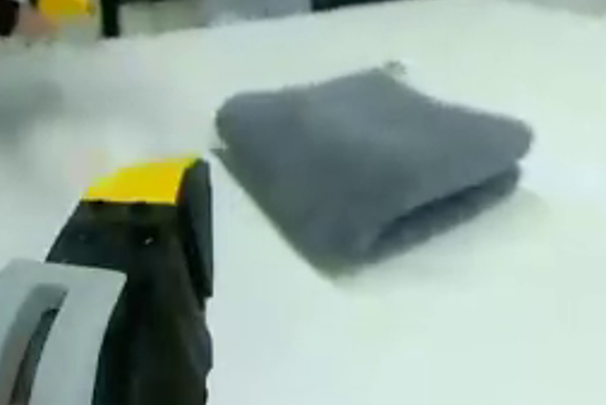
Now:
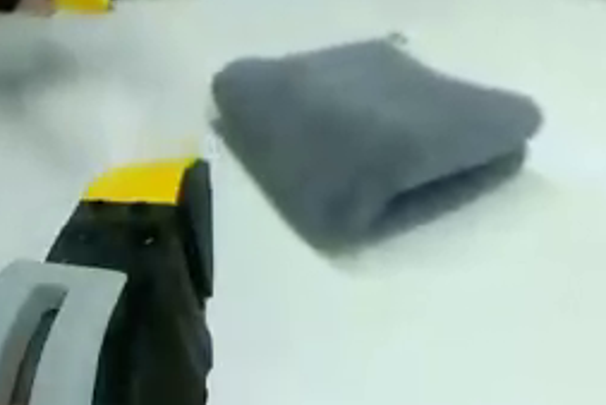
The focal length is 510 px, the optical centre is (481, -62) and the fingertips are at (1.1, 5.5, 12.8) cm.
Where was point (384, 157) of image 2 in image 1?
[383, 182]
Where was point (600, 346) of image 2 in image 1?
[593, 355]
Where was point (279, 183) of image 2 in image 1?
[283, 211]
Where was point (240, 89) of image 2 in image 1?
[243, 123]
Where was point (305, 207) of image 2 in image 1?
[309, 233]
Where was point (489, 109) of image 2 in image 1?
[484, 132]
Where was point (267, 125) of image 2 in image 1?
[271, 157]
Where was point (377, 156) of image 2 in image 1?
[376, 182]
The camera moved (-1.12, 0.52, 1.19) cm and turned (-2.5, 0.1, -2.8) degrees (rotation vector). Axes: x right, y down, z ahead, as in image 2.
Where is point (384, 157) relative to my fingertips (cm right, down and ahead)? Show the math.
Same point in image 1: (383, 182)
Lens distortion: too large to triangulate
Depth ~ 26.0 cm
Right of the camera ~ -5.4 cm
Down from the camera ~ 12.1 cm
Offset = (right, down, depth) - fingertips = (-5.4, 12.1, 26.0) - (1.1, 5.5, 12.8) = (-6.5, 6.6, 13.2) cm
Between the fingers? no
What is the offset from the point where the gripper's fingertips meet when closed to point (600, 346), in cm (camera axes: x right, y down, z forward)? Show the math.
Same point in image 1: (593, 355)
Lens distortion: too large to triangulate
Depth ~ 17.9 cm
Right of the camera ~ 5.6 cm
Down from the camera ~ 19.3 cm
Offset = (right, down, depth) - fingertips = (5.6, 19.3, 17.9) - (1.1, 5.5, 12.8) = (4.5, 13.8, 5.1) cm
Between the fingers? no
